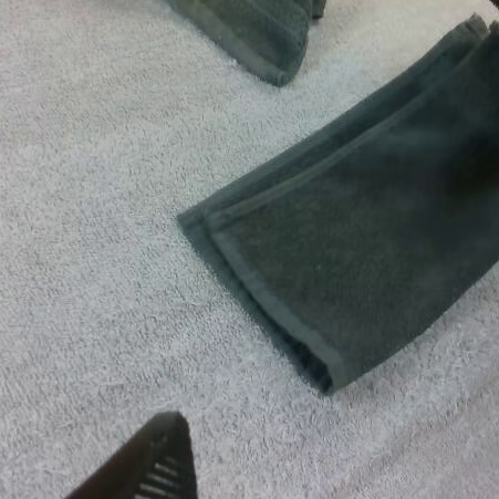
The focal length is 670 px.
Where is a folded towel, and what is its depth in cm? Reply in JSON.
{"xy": [388, 236], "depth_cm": 44.6}
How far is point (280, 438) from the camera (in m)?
0.360
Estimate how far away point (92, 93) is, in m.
0.416
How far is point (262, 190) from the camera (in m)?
0.427
